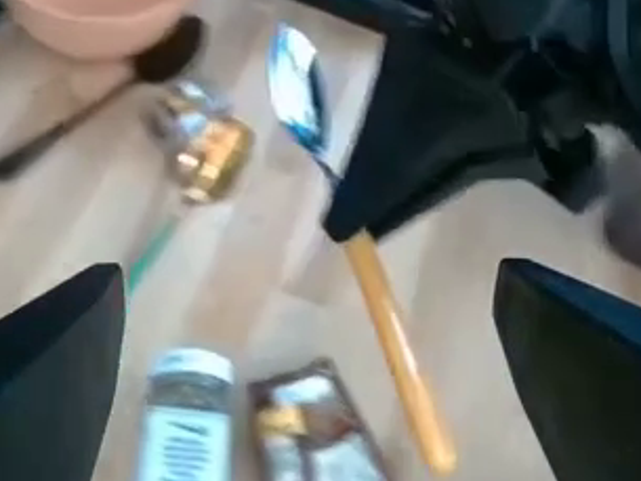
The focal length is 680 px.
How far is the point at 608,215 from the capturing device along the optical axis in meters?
0.549

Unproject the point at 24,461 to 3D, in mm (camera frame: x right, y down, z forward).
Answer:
(-31, 23, 71)

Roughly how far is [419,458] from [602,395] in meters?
0.348

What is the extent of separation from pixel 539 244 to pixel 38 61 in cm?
40.0

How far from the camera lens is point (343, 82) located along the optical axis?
0.564 metres

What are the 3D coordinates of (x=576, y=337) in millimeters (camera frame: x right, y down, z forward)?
(32, 12, 89)

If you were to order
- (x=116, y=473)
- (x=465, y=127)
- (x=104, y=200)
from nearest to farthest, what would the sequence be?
1. (x=465, y=127)
2. (x=116, y=473)
3. (x=104, y=200)

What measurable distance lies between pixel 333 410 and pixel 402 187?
7.23 inches

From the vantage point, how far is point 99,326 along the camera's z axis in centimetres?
9.1

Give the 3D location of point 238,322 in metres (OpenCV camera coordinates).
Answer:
(-0.052, 0.050, 0.429)

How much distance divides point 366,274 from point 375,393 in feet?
0.599

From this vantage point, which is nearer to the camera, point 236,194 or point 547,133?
point 547,133

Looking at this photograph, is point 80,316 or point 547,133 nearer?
point 80,316

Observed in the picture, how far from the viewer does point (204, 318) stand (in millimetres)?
424

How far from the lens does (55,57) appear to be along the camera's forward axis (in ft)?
1.640

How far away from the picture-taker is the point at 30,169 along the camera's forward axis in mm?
446

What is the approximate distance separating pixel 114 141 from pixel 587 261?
0.358m

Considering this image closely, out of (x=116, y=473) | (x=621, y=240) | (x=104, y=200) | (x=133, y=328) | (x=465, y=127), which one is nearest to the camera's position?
(x=465, y=127)

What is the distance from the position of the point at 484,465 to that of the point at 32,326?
15.25 inches

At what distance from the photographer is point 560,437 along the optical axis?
96 mm

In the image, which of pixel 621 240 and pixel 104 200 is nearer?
pixel 104 200

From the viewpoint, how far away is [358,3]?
22.90 inches

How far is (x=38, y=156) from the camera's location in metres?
0.452
